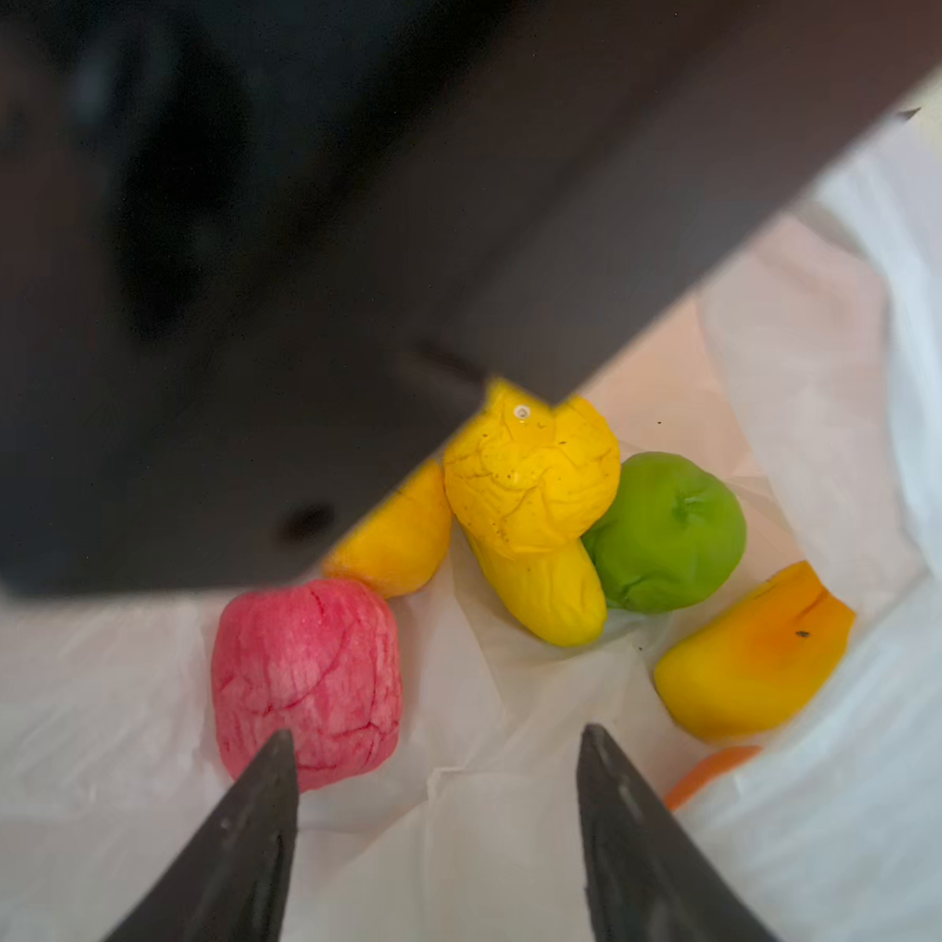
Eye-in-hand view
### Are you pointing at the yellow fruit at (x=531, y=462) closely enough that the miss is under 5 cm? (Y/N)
Y

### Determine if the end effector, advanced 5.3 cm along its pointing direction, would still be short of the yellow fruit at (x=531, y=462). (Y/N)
Y

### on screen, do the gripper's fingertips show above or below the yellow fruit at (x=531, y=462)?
below

